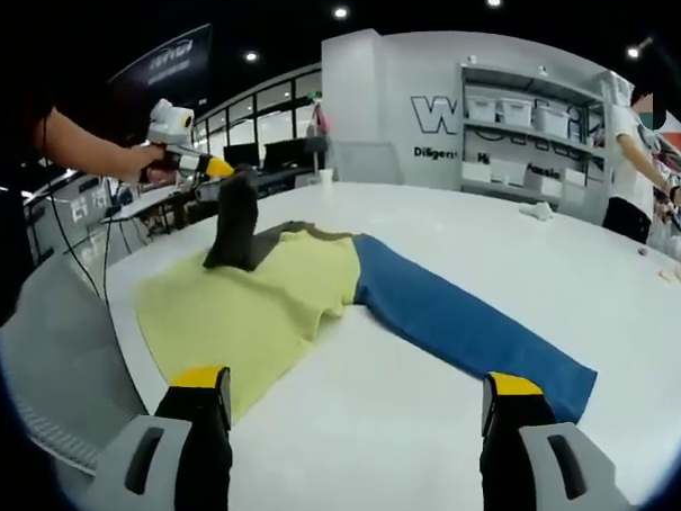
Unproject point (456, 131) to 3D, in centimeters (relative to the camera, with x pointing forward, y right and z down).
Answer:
(213.8, 124.6, -138.2)

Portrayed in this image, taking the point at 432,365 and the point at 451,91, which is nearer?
the point at 432,365

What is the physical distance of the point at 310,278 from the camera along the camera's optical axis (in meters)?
0.34

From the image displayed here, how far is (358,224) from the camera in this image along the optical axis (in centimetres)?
56.3

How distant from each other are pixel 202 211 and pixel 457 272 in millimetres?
2960

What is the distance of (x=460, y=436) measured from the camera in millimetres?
121

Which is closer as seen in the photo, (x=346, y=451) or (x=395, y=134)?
(x=346, y=451)

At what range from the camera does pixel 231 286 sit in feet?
1.09

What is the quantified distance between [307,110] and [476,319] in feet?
13.56

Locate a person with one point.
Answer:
(626,175)

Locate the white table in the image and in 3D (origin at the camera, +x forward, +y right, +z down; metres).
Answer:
(429, 457), at (0.111, 0.059, 0.138)

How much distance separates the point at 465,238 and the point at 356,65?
2782 millimetres

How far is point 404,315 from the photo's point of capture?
25.3 cm

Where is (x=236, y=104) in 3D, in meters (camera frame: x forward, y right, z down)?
(4.094, -2.289, -3.320)

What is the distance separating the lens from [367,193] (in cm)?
94.0

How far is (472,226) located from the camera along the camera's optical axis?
53.6cm

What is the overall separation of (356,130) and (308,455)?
114.02 inches

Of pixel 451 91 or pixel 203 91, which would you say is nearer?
pixel 451 91

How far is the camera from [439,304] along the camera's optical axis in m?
0.27
